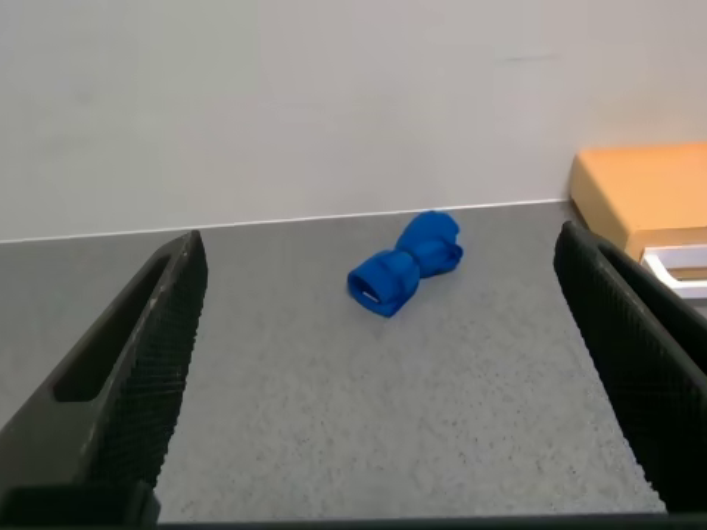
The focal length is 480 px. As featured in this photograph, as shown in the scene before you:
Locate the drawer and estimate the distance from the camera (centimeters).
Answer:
[691,195], 57.0 centimeters

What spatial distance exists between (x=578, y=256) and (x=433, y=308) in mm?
477

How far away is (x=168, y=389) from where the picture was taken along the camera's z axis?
0.09 meters

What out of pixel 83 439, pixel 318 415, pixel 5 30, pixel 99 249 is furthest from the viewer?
pixel 99 249

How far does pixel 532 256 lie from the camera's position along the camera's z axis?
63.6 centimetres

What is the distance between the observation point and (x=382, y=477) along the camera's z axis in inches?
16.30

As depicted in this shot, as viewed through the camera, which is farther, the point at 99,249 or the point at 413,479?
the point at 99,249

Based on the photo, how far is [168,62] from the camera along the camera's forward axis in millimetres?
655

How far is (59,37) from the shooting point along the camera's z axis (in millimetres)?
644

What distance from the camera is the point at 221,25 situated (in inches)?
24.59

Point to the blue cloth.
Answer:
(405, 265)

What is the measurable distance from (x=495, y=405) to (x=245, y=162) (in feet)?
1.66

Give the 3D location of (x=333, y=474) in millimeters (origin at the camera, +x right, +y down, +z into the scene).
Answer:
(-18, 186, 421)

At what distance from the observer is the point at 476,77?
0.65 m

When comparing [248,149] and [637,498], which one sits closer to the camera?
[637,498]

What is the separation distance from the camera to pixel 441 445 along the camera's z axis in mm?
434

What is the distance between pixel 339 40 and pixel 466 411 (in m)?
0.49

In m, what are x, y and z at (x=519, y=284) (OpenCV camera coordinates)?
(0.206, 0.025, 0.596)

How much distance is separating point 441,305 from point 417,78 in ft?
1.02
